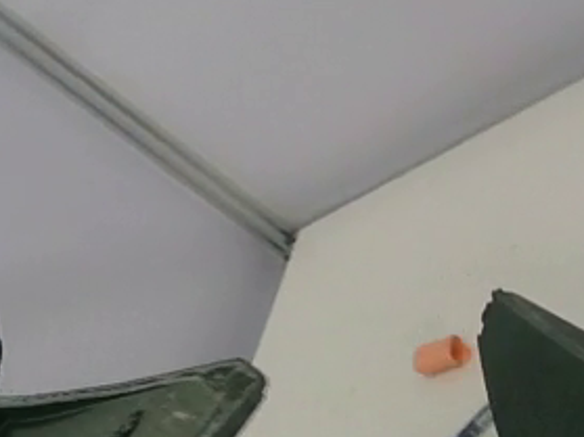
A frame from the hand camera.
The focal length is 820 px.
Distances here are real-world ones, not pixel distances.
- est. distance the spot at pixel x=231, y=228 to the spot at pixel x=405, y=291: 0.351 meters
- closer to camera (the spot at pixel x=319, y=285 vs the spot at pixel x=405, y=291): the spot at pixel x=405, y=291
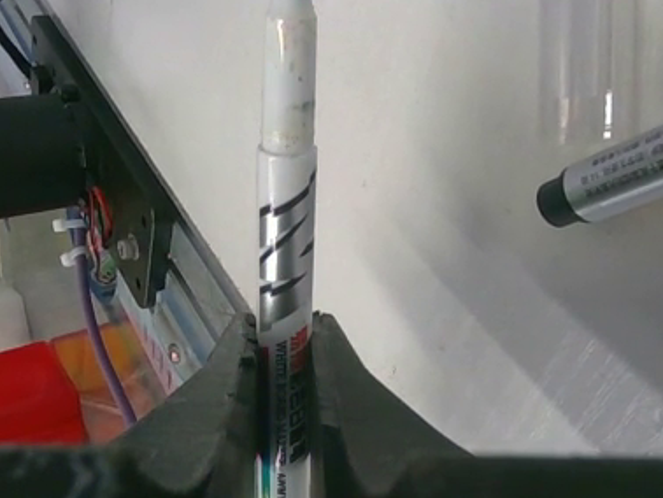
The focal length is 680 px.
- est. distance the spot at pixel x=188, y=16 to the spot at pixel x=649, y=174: 0.184 meters
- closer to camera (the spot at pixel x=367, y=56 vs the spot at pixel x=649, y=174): the spot at pixel x=649, y=174
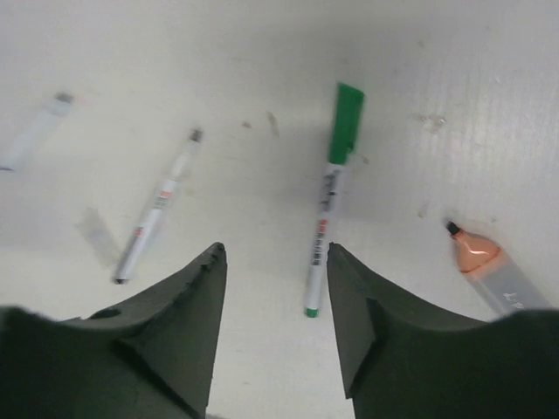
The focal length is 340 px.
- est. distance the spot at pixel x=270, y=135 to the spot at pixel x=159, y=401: 0.154 meters
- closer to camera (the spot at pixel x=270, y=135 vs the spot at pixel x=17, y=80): the spot at pixel x=270, y=135
